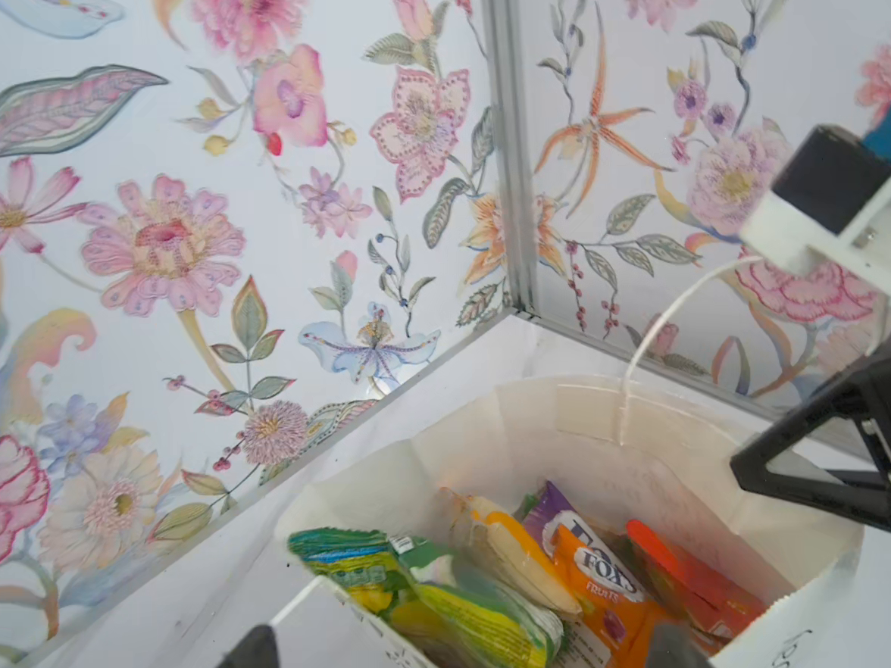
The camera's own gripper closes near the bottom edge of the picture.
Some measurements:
how far is the green packet at 509,632 in front of gripper along the direction its pointing
Report lengths in cm.
Answer: 7.7
side-to-side offset of the green packet at 509,632 from fingertips
Report lengths in cm. Positive means right.
Answer: 2.0
